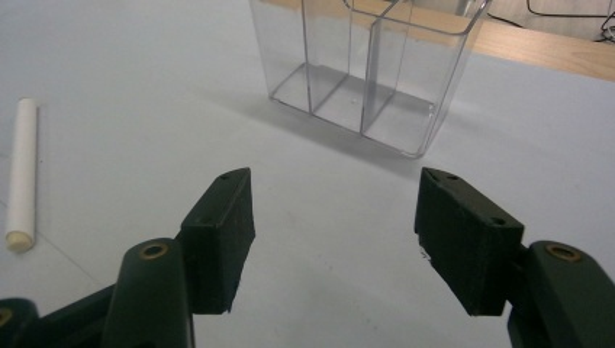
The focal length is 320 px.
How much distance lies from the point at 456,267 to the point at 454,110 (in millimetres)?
179

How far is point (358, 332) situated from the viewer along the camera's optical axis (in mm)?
147

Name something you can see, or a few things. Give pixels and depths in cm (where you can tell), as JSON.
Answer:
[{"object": "clear plastic divided organizer", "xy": [370, 68]}, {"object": "white stick", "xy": [21, 174], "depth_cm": 20.5}]

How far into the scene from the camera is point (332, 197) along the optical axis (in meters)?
0.19

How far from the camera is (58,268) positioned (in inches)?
6.88

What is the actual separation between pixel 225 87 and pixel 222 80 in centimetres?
1.1

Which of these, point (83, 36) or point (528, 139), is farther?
point (83, 36)

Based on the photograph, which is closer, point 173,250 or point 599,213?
point 173,250

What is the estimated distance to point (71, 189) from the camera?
0.21 m

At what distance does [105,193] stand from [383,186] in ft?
0.59

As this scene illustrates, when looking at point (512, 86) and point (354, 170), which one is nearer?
point (354, 170)

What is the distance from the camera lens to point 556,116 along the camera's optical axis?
22.1cm

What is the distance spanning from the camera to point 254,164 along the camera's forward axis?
8.35 inches

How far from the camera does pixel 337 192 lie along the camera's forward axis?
0.639 ft

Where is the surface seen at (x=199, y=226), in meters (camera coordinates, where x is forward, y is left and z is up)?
(0.069, 0.023, -0.012)

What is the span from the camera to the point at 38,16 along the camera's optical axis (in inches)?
14.37

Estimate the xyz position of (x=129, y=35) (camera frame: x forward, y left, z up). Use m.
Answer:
(0.327, 0.185, 0.144)

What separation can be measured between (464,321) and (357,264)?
0.182 ft
